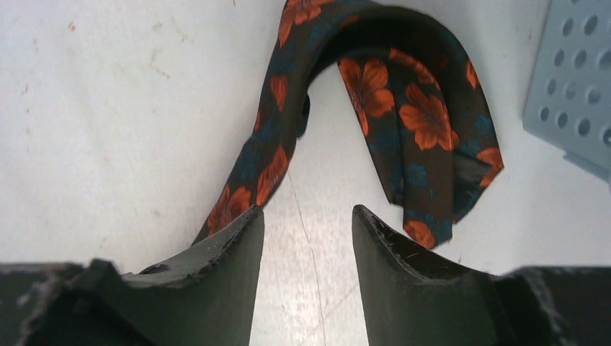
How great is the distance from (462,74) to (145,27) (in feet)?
0.628

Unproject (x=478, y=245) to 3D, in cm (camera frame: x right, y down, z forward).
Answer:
(13.3, 5.6, 24.1)

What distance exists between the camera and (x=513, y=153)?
0.694 feet

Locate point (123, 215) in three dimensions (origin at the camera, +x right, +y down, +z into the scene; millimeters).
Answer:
(-146, 33, 243)

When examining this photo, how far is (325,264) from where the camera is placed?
25.4 cm

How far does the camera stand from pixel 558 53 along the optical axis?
167 mm

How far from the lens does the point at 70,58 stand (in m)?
0.199

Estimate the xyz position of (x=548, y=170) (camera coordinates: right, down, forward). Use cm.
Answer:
(16.9, -0.2, 21.5)

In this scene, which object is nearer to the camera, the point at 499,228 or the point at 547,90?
the point at 547,90

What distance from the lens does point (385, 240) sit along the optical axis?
0.316 ft

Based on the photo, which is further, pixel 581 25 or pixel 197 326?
pixel 581 25

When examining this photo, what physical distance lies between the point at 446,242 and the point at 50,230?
1.019 feet

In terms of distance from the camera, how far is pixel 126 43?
19.4 cm

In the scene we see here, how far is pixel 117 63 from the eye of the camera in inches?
7.83

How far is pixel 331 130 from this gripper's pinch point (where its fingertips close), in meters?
0.079

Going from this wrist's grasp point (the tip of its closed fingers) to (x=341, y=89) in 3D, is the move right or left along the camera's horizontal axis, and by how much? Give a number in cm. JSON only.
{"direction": "right", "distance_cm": 2.2}

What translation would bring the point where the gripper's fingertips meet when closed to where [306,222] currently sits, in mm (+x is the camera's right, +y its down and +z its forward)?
(0, 20, 89)

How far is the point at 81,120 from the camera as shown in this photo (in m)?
0.215

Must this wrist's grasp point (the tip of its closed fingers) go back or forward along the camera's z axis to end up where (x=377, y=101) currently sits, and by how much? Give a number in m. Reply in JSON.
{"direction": "forward", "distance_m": 0.046}

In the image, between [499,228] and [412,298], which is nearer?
[412,298]

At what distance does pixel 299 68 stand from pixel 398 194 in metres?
0.117

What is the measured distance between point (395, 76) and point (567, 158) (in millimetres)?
99

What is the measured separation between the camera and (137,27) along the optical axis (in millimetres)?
190

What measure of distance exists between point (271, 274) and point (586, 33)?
0.823 feet

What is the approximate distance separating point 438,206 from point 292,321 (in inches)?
6.59

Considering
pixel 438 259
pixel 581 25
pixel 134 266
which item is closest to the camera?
pixel 438 259

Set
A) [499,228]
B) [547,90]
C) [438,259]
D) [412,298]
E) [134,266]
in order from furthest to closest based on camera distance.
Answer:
1. [134,266]
2. [499,228]
3. [547,90]
4. [438,259]
5. [412,298]
